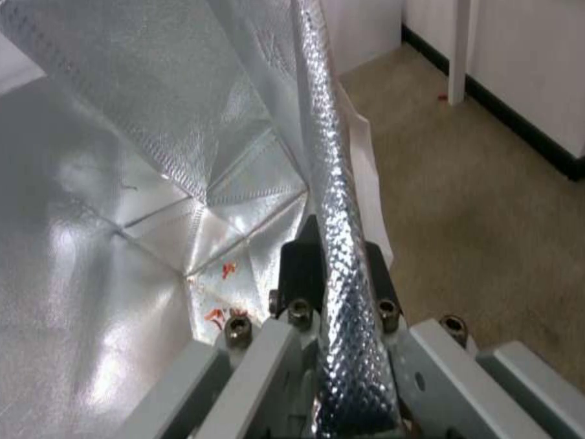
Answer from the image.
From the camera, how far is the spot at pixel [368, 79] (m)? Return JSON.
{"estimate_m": 1.374}
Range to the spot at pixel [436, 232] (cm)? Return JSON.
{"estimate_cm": 87.2}
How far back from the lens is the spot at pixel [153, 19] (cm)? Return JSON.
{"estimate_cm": 20.3}
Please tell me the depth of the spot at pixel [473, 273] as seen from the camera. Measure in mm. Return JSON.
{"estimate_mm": 777}
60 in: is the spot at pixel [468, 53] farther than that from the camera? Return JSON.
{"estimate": false}
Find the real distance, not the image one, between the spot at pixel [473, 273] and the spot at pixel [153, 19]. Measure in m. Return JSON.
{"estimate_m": 0.819}
